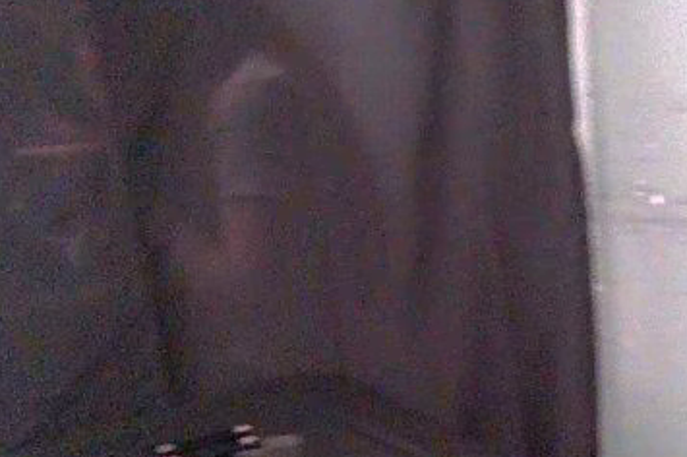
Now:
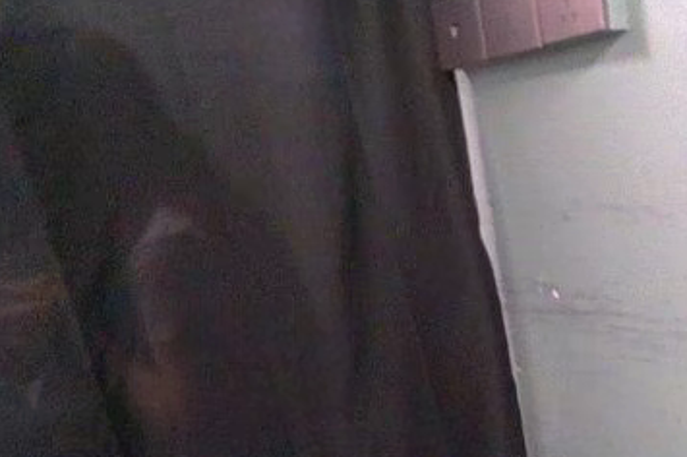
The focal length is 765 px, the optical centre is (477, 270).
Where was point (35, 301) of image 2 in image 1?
[77, 137]
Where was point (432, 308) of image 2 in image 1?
[512, 207]
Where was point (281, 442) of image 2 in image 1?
[331, 338]
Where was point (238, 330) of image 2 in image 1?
[297, 205]
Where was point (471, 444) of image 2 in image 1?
[539, 363]
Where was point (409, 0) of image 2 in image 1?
out of view
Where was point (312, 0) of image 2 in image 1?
out of view
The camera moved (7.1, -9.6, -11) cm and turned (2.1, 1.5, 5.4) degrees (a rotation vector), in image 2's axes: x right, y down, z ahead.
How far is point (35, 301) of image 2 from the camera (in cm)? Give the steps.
In image 1: (77, 137)
Lens distortion: small
With the camera's turn undone = (77, 137) rotated by (-2.1, -1.5, -5.4) degrees = (44, 203)
Disparity in y = 203 - 301 = -98 px
Pixels from centre = 203 - 270 = -67 px
Depth = (focal length * move down - pixels from centre * move ahead) / disparity = (765 * (-9.6) - (-67) * (-11)) / (-98) = (-7344 - 737) / (-98) = -8081 / (-98) = 82.5 cm
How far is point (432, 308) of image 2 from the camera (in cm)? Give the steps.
In image 1: (512, 207)
Lens distortion: small
With the camera's turn undone = (512, 207) rotated by (-2.1, -1.5, -5.4) degrees = (487, 233)
Disparity in y = 233 - 308 = -75 px
Pixels from centre = 233 - 270 = -37 px
Depth = (focal length * move down - pixels from centre * move ahead) / disparity = (765 * (-9.6) - (-37) * (-11)) / (-75) = (-7344 - 407) / (-75) = -7751 / (-75) = 103.3 cm
